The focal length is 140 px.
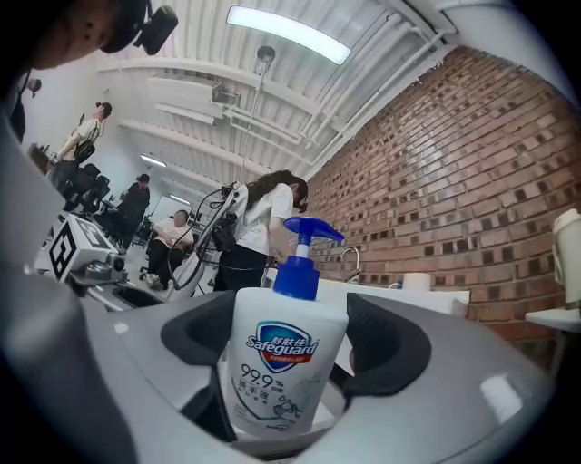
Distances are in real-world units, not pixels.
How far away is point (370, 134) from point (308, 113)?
42.49 inches

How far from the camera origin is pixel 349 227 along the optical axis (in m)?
0.978

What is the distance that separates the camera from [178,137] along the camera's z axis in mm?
2209

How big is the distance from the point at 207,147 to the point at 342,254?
338.2 centimetres

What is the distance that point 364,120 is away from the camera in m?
1.196

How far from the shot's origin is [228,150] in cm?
267.7

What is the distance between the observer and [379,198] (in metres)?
0.790

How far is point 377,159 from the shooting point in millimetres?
904

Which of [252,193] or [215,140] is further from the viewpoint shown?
[215,140]

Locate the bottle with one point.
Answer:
(287, 362)

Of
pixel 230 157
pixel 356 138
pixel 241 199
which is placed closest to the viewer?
pixel 241 199

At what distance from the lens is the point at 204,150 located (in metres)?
2.522

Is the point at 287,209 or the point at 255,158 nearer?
the point at 287,209

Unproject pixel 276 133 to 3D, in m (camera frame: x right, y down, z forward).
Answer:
(-0.230, -1.480, 1.833)

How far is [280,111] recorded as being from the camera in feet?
5.515

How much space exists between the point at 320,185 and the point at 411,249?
1.439 meters

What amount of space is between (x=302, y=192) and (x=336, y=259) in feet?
1.796

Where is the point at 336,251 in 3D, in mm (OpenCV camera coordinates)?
(345, 162, 1020)
